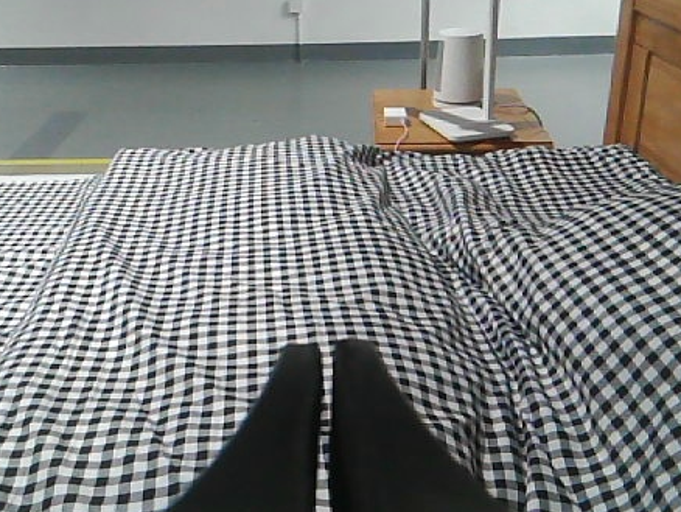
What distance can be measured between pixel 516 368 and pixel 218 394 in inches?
13.21

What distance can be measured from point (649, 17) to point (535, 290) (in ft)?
2.463

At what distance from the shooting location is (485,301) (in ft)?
3.254

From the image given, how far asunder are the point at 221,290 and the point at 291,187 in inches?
12.83

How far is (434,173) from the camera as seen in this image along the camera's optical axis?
4.592ft

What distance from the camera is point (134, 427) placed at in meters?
0.709

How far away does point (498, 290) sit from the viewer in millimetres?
983

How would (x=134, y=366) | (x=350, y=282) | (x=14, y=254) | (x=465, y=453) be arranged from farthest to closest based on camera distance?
(x=14, y=254) → (x=350, y=282) → (x=134, y=366) → (x=465, y=453)

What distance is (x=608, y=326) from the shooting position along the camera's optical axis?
2.617ft

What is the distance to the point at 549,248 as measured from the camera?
95.0 centimetres

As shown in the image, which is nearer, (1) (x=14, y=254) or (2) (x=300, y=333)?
(2) (x=300, y=333)

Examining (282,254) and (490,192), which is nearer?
(282,254)

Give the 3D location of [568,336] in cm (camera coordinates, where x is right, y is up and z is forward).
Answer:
(24.1, -8.5, 83.0)

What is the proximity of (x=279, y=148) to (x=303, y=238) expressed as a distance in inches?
15.93

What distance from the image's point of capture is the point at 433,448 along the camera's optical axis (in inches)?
3.31

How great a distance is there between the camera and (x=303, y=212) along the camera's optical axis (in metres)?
1.142

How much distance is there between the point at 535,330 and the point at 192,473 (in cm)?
43.0

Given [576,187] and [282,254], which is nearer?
[282,254]

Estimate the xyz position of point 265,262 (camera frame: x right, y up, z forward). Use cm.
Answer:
(-9.9, -0.9, 101.0)

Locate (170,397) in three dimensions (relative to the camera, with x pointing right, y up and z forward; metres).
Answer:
(-0.164, -0.137, 0.753)

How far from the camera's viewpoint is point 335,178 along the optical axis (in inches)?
49.54

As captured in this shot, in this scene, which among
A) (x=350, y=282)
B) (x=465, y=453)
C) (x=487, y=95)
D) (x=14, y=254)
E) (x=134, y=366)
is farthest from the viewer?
(x=487, y=95)

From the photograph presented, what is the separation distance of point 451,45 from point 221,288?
119.0 centimetres
